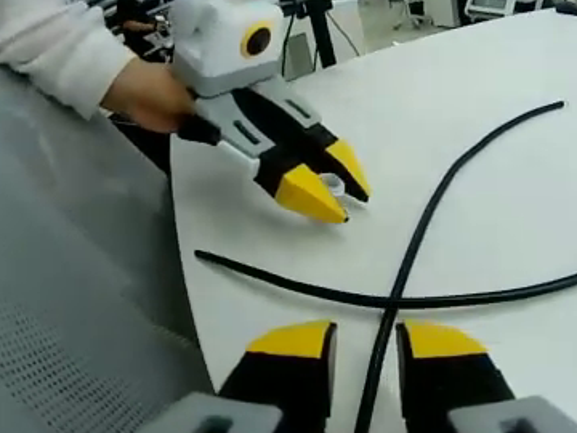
Q1. Which of the surface at (377, 249) and the surface at (524, 392) is at the greater distance from the camera?
A1. The surface at (377, 249).

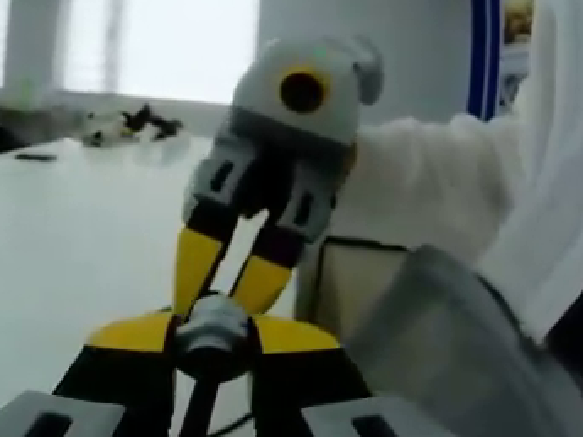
Q2. Which of the surface at (185, 142) and the surface at (161, 80) is at the greater distance from the camera?
A2. The surface at (161, 80).

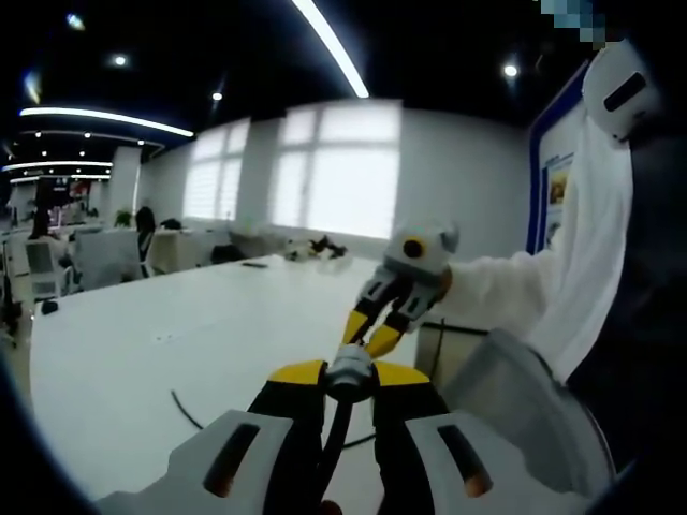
Q3. Which of the surface at (455, 148) and the surface at (490, 344) is at the greater distance from the camera?
A3. The surface at (455, 148).

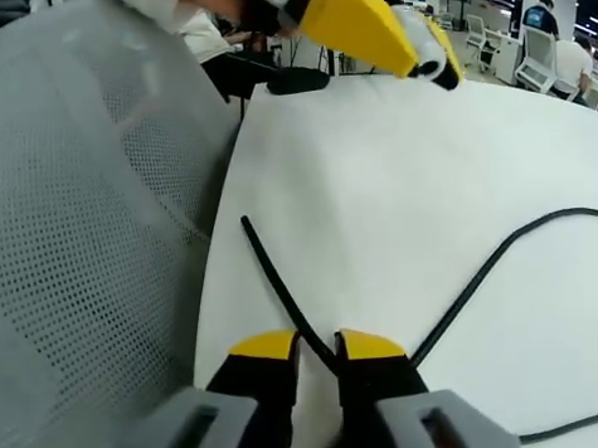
Q4. Which of the surface at (491, 282) and the surface at (516, 100) is at the greater distance from the camera?
A4. The surface at (516, 100).

